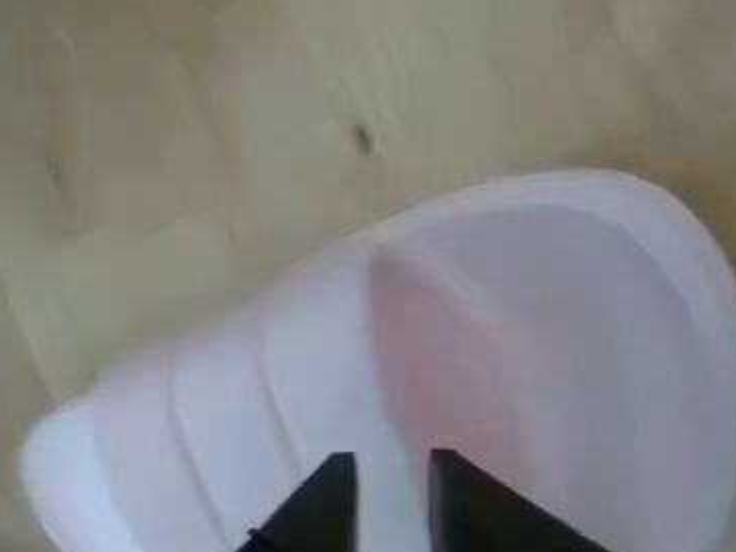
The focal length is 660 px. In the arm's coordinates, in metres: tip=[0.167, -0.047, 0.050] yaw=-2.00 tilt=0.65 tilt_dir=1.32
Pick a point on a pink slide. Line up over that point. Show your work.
Pink slide: pixel (528, 383)
Spot straight below the gripper: (497, 382)
Error right in the image ≈ 0.006 m
Error up in the image ≈ 0.001 m
Image right, in the arm's axes = (cos(yaw), sin(yaw)) = (cos(-2.00), sin(-2.00)) = (-0.416, -0.909)
Image up, in the arm's axes = (-sin(yaw), cos(yaw)) = (0.909, -0.416)
Move = error right * image right + error up * image up = 0.006 * (-0.416, -0.909) + 0.001 * (0.909, -0.416) = (-0.002, -0.006) m
Target = tip + move = (0.167, -0.047) + (-0.002, -0.006) = (0.165, -0.053) m
Distance to move = sqrt((-0.002)^2 + (-0.006)^2) = 0.006 m
Lined up to begin with (within 0.02 m)? 0.006 < 0.02, so yes
